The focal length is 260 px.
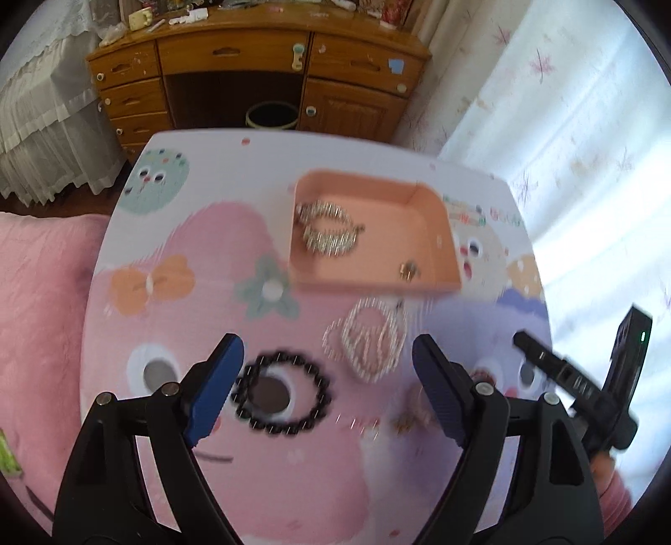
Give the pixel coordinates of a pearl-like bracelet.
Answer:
[369,336]

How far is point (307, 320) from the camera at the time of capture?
0.245 metres

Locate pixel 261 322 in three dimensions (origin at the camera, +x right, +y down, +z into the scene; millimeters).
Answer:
(-65, 55, 236)

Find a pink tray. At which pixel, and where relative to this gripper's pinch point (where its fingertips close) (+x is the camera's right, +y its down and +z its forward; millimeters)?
(428, 247), offset (123, -55, 172)

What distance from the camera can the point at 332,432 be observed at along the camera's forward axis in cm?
20.5

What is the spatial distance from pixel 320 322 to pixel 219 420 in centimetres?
14.0

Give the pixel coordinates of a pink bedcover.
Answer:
(38, 319)

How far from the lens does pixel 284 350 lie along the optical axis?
22.9 centimetres

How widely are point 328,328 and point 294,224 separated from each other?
0.381ft

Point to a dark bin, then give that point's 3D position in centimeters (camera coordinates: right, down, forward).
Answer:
(273, 115), at (-25.5, -67.3, 101.6)

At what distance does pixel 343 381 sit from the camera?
0.227m

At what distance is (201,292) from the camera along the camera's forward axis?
0.235m

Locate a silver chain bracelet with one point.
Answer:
(327, 229)

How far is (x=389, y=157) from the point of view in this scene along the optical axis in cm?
36.2

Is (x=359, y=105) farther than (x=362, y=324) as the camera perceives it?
Yes

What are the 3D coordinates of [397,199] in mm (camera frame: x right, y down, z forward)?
(86, -82, 312)

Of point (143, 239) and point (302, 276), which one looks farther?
point (143, 239)

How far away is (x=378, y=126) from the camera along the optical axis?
798mm

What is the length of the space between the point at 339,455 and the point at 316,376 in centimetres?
8.4

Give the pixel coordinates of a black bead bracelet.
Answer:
[281, 392]

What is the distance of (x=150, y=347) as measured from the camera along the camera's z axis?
0.202 meters

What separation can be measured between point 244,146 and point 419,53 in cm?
61.5

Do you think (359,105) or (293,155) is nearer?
(293,155)
